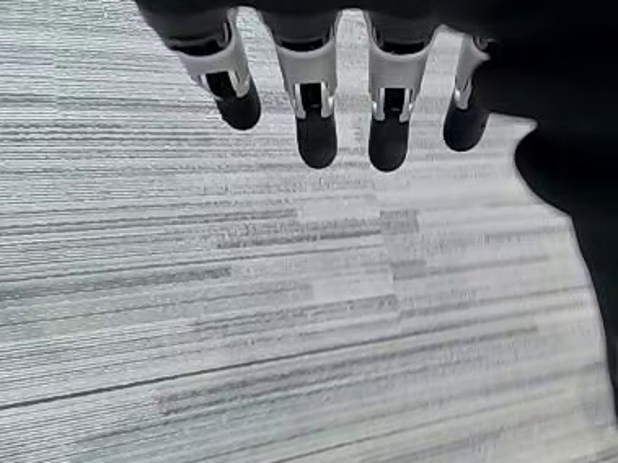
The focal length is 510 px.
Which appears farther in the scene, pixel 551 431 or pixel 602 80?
pixel 551 431

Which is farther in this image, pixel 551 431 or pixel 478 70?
pixel 551 431

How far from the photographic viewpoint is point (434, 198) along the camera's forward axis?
0.591 metres

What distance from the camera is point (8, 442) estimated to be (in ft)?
1.518

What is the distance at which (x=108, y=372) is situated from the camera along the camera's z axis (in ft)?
1.594

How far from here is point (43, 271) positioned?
0.490 meters

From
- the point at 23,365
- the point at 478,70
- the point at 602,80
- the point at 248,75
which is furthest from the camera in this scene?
the point at 23,365

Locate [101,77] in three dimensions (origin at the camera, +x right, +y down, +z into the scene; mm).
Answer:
(-199, -150, 526)

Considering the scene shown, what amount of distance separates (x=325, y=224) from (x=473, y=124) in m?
0.363

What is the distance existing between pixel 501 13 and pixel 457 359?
0.558 m

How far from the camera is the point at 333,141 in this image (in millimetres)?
196

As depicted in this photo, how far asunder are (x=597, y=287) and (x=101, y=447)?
505 mm

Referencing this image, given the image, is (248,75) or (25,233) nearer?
(248,75)

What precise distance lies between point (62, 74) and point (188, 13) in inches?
19.15

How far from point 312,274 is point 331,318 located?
0.051 m

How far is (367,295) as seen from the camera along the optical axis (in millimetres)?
550

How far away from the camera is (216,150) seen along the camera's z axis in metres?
0.541

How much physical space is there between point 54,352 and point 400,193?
14.84 inches

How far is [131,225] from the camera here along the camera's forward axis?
511 mm

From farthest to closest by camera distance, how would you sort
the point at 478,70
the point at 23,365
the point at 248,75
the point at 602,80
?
1. the point at 23,365
2. the point at 248,75
3. the point at 478,70
4. the point at 602,80

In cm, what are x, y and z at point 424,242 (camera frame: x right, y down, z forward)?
(13.6, 1.3, 57.9)

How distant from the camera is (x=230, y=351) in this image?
51.0cm

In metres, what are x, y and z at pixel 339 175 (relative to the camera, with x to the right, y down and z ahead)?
(0.036, -0.063, 0.568)
